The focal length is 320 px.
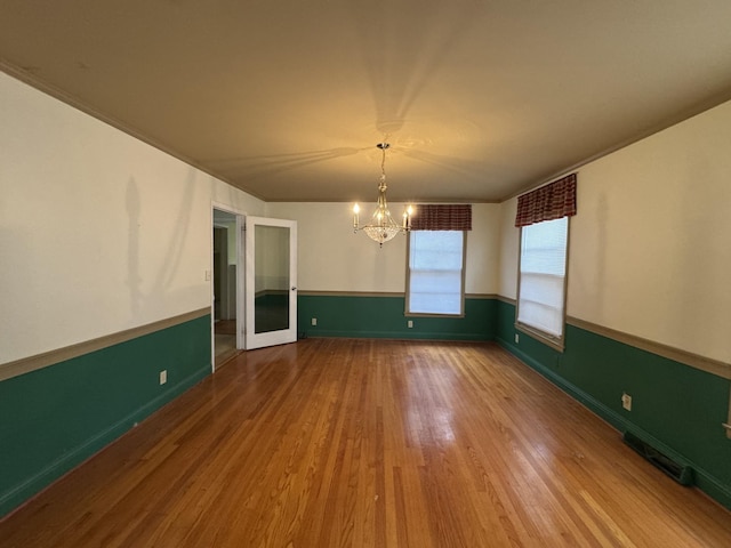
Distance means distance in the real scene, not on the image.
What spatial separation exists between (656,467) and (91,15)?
13.1 ft

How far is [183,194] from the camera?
3221 millimetres

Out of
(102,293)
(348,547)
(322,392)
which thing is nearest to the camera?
(348,547)

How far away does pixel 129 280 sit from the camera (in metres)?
2.53

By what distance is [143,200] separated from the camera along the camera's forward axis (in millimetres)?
2654

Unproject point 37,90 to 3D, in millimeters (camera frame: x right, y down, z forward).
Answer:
(-1865, -1041, 1823)

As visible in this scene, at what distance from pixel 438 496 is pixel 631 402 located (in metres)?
1.84

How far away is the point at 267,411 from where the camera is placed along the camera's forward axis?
9.48 ft

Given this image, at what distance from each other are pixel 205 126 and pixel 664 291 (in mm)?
3569

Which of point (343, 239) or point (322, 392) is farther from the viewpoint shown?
point (343, 239)

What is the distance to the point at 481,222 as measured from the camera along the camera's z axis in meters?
5.37

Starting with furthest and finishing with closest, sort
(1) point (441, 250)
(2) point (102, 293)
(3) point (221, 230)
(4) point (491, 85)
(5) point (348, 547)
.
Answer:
(3) point (221, 230), (1) point (441, 250), (2) point (102, 293), (4) point (491, 85), (5) point (348, 547)

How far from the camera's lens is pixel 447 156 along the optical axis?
3111mm

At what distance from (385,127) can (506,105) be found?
0.83m

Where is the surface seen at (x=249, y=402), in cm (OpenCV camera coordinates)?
(-111, 123, 307)

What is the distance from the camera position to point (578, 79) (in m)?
1.75

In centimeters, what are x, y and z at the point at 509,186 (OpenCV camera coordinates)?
(197, -119, 438)

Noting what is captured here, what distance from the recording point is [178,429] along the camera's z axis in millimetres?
2562

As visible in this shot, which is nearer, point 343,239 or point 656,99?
point 656,99

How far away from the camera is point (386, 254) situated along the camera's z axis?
551 centimetres

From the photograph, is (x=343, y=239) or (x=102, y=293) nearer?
(x=102, y=293)

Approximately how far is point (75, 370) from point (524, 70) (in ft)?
10.6

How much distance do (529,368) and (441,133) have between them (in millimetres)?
3235
